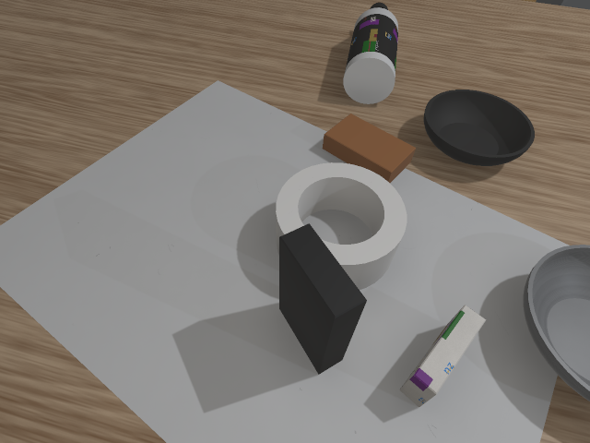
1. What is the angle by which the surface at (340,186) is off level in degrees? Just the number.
90
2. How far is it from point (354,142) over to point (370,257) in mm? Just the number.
167
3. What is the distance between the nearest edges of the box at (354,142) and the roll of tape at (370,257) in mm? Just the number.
36
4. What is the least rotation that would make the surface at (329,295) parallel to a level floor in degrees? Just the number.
0
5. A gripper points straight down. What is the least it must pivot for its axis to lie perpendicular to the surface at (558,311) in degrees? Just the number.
0
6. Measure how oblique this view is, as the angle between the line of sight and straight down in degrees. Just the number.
37
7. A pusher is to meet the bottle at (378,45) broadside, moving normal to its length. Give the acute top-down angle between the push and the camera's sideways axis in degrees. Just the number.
9
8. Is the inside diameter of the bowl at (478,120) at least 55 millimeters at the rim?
yes
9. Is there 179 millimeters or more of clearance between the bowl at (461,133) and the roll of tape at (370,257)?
no
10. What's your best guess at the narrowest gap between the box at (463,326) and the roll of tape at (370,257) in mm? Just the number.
66
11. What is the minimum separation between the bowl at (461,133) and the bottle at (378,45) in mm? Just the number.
50
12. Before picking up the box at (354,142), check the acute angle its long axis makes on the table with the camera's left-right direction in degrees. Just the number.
41
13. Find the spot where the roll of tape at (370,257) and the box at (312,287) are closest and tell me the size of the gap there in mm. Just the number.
13
